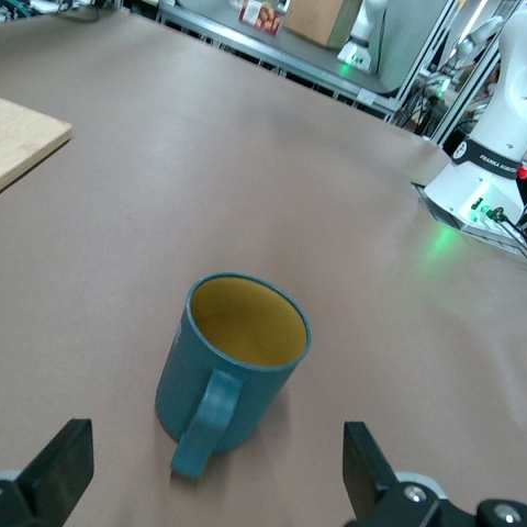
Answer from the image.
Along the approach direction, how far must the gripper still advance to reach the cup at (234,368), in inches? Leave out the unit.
2.3

